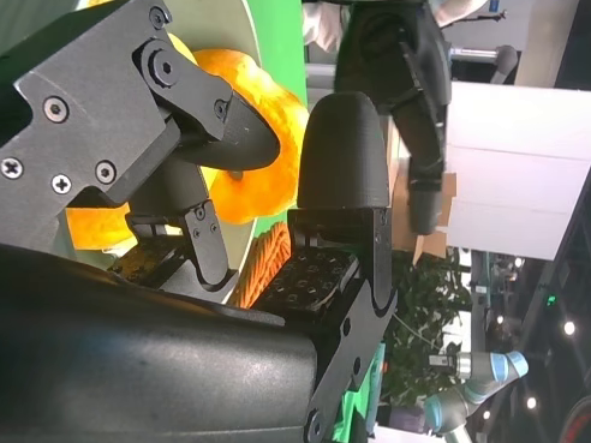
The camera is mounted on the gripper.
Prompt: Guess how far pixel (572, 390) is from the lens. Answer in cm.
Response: approximately 439.6 centimetres

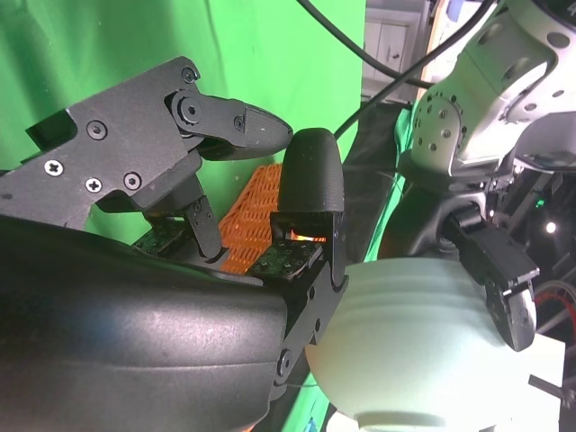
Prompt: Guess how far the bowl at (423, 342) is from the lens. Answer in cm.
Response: approximately 23.5 centimetres

